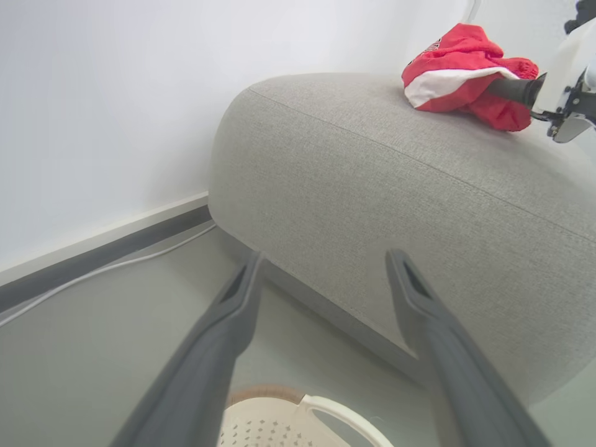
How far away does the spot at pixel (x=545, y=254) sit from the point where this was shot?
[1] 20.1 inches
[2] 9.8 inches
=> 2
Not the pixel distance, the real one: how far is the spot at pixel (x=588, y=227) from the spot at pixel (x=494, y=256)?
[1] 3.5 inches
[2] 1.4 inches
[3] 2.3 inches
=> 1
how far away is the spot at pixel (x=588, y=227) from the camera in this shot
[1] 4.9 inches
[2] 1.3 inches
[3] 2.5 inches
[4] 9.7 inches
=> 4
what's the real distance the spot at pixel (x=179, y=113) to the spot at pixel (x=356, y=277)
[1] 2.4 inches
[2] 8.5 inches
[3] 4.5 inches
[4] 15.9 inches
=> 4
